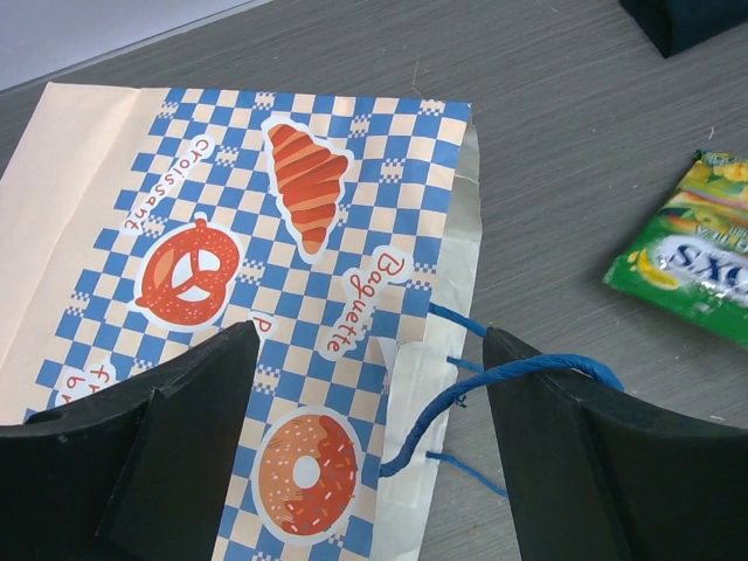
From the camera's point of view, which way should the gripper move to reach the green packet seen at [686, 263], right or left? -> right
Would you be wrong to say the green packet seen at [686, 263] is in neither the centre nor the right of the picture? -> yes
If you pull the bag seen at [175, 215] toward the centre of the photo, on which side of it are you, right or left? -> right
